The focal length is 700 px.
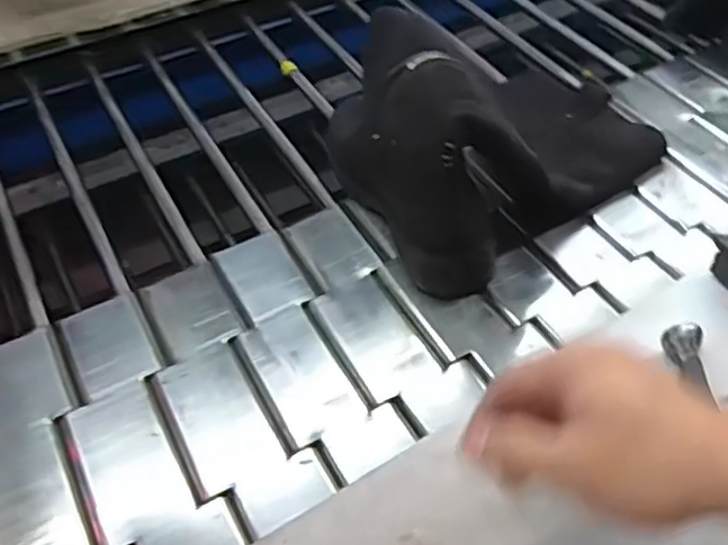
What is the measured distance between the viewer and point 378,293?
1.989 ft

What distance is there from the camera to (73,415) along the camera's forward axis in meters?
0.57

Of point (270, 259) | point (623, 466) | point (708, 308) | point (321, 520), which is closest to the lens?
point (623, 466)

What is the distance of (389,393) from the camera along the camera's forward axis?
534 millimetres

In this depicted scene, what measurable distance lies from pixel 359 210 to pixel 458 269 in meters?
0.15

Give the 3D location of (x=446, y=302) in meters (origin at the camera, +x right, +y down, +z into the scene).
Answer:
(0.071, 0.026, 0.582)

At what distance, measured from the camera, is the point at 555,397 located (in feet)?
1.00

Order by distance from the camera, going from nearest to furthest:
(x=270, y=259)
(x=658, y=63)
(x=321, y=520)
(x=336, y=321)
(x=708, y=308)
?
1. (x=321, y=520)
2. (x=708, y=308)
3. (x=336, y=321)
4. (x=270, y=259)
5. (x=658, y=63)

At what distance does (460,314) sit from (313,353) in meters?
0.12

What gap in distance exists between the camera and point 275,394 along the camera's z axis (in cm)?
55.3

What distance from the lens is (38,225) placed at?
1.02 metres

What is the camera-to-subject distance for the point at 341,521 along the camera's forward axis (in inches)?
16.35

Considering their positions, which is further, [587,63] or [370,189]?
[587,63]

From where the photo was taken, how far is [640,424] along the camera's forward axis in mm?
283

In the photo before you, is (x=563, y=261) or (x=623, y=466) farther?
(x=563, y=261)

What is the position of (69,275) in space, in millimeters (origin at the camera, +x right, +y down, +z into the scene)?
(-353, 7, 997)

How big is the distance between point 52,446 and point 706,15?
2.575 ft

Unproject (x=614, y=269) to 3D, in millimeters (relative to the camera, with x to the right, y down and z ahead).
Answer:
(216, -3, 574)

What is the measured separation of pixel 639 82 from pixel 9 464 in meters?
0.69

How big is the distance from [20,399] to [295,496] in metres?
0.23

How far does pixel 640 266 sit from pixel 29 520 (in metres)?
0.48

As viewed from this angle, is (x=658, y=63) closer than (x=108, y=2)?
Yes

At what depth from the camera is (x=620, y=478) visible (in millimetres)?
278
